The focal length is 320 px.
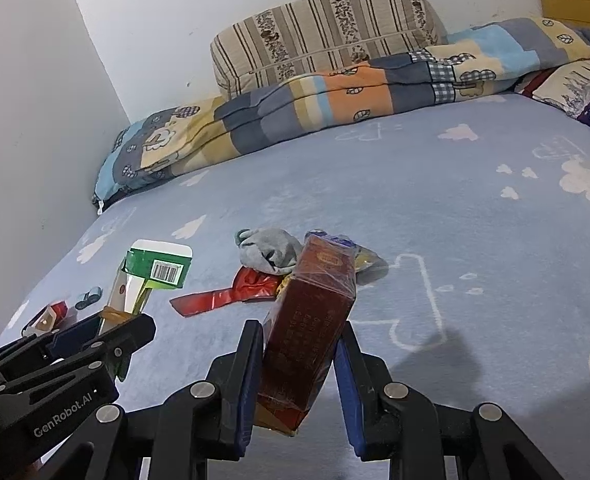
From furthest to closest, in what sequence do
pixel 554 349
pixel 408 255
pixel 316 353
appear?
pixel 408 255, pixel 554 349, pixel 316 353

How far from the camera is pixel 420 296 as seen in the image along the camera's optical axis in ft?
0.96

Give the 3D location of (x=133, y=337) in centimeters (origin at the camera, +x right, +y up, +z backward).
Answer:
(-9.4, -5.6, -16.1)

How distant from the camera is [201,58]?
3.563 feet

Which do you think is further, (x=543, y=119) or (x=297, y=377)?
(x=543, y=119)

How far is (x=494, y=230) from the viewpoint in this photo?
323mm

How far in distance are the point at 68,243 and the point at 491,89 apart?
139.5 centimetres

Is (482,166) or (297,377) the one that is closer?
(297,377)

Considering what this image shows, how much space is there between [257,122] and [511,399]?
86.6cm

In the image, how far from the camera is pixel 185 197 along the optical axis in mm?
781

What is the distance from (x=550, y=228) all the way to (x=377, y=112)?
23.48 inches

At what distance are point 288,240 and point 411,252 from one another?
14.2 centimetres

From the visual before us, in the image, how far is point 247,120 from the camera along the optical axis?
0.87 metres

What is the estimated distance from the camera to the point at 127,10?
946 mm

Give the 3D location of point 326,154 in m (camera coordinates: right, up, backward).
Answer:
(0.071, 0.191, -0.688)

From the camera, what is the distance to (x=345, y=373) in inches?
3.45

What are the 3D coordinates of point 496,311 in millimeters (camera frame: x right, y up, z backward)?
(184, -65, -242)

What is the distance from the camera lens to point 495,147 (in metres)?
0.48

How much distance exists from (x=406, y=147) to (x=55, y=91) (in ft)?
4.03

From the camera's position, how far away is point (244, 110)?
2.848 feet

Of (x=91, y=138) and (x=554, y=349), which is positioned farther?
(x=91, y=138)

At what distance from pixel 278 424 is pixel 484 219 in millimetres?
353

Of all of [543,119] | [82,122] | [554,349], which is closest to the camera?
[554,349]
